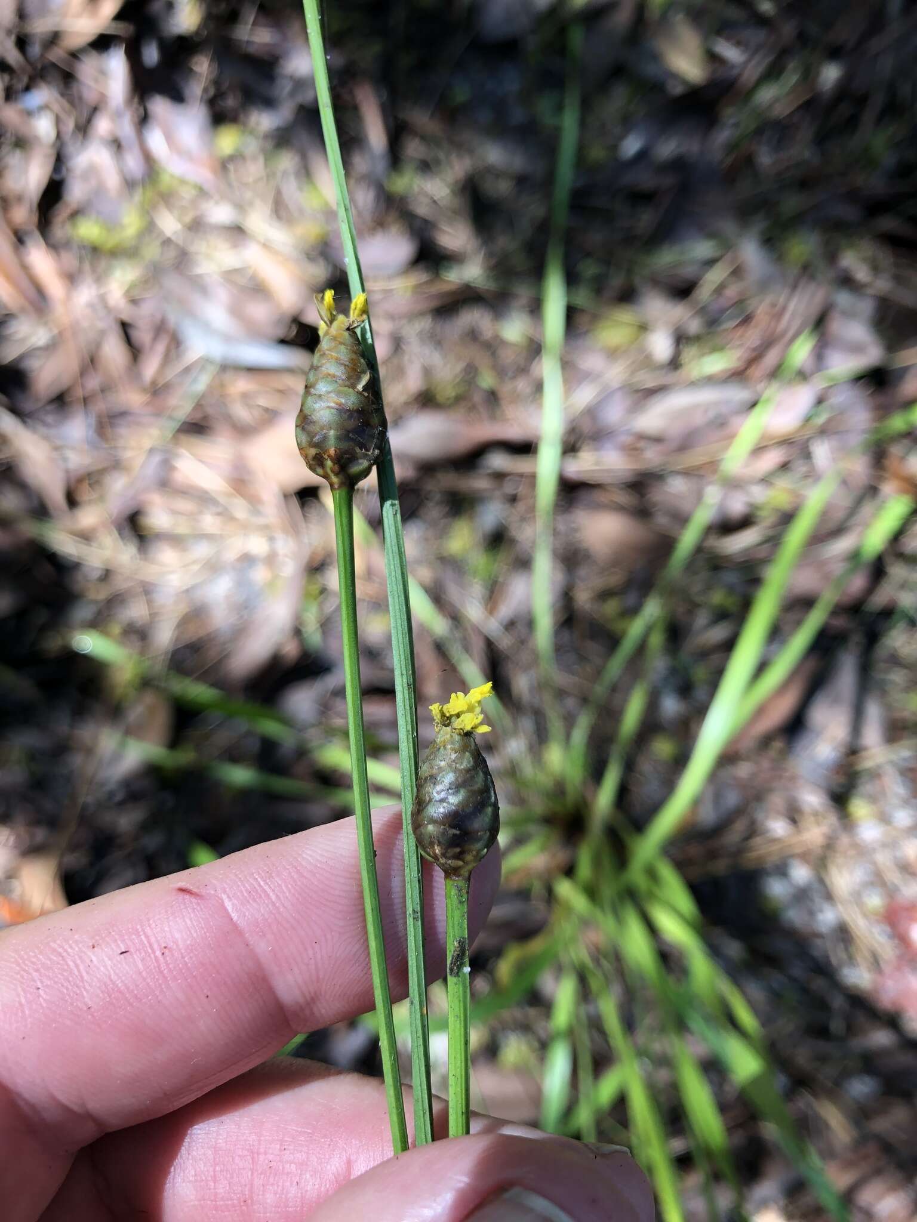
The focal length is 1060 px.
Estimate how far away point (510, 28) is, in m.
0.256
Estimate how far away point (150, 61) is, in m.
0.256
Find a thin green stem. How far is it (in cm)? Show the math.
Location: (551, 391)
Endpoints: (551, 738), (576, 24)
Size in the image = √((576 - 551)² + (738 - 24)²) = 714 px
Physical size ≈ 16.2 cm
Depth = focal length × physical size / size in the image = 1060 × 16.2 / 714 = 24.1 cm
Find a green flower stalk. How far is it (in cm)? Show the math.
Location: (351, 460)
Endpoints: (333, 295), (394, 1150)
Size in the image = √((394 - 333)² + (1150 - 295)²) = 857 px
Physical size ≈ 9.8 cm
Depth = focal length × physical size / size in the image = 1060 × 9.8 / 857 = 12.1 cm
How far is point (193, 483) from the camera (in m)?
0.252
